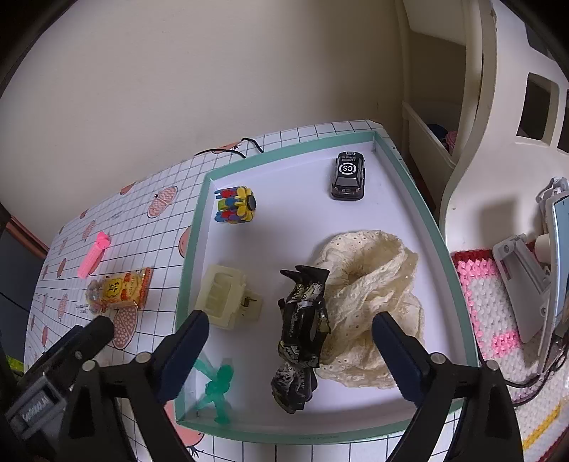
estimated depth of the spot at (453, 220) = 7 inches
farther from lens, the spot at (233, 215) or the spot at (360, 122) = the spot at (360, 122)
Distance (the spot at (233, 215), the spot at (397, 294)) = 7 inches
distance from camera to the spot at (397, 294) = 5 inches
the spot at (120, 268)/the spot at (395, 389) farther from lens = the spot at (120, 268)
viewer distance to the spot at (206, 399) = 6 inches
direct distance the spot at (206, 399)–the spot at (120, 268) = 10 inches
